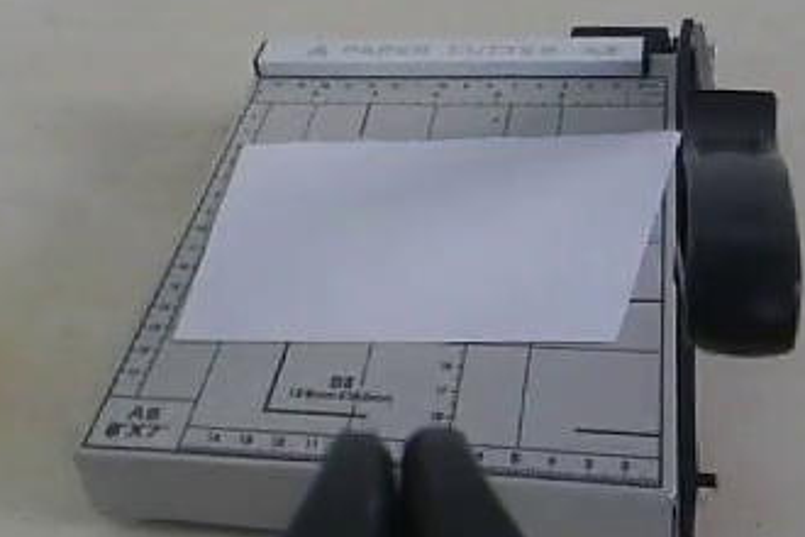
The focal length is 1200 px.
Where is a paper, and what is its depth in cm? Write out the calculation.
Location: (484, 235)
Edges: (211, 236), (647, 236)
Size in the image = 647 - 211 = 436 px
True size ≈ 15.5 cm
Distance from the camera = focal length · true size / size in the image = 1200 · 15.5 / 436 = 42.7 cm
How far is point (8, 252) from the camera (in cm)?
51.2
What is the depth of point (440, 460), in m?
0.108
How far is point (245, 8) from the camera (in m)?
0.659
